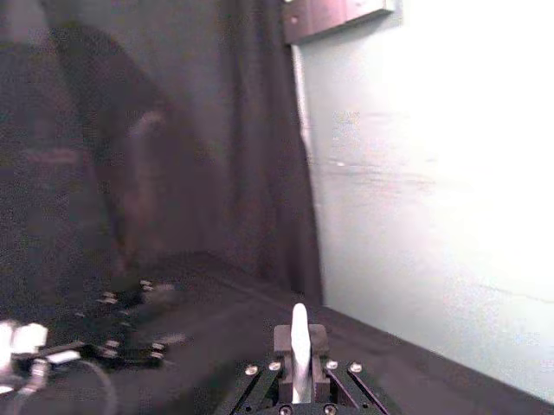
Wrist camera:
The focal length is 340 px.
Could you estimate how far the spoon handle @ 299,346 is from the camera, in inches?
5.6 inches
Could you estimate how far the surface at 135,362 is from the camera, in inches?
13.1 inches
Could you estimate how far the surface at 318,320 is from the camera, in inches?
20.1 inches
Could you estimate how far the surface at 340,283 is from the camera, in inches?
36.9 inches
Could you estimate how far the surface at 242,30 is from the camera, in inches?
31.1 inches
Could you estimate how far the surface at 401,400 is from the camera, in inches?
14.2 inches
